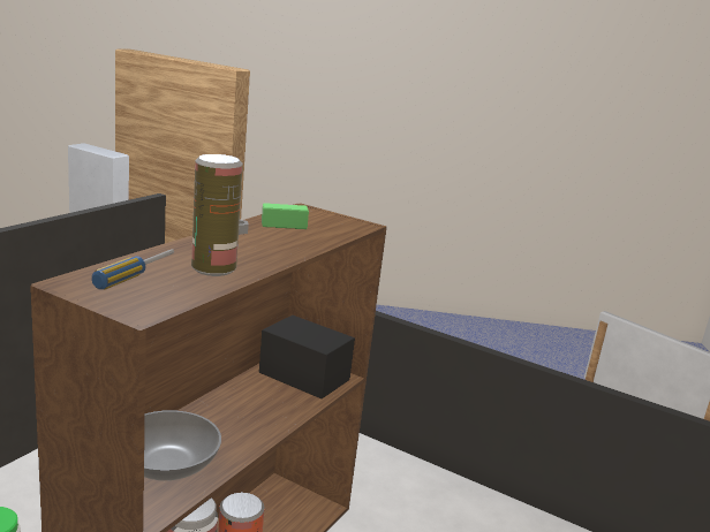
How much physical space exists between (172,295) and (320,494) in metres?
0.666

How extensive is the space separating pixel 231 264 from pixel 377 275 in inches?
13.45

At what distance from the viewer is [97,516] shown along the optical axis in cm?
80.7

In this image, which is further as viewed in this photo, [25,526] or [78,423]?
[25,526]

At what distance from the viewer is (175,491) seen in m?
0.880

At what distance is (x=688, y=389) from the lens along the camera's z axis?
2216 millimetres

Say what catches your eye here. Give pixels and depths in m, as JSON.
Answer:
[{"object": "bowl", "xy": [178, 445], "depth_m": 0.961}, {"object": "box", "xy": [307, 356], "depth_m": 1.119}, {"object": "screwdriver", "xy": [122, 271], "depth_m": 0.790}]

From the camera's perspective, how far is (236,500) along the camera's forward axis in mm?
1088

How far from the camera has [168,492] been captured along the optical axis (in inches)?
34.52

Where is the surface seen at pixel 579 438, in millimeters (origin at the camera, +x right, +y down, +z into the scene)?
(392, 302, 1293)

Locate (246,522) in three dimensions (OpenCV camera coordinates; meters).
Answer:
(-0.157, 0.371, 1.053)

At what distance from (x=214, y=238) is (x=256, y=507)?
46.1cm

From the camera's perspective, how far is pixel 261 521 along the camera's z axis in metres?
1.075

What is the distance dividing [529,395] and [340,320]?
1.261 feet

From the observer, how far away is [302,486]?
1.333 meters

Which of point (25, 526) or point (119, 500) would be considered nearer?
point (119, 500)

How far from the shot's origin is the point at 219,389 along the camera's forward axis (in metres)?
1.116
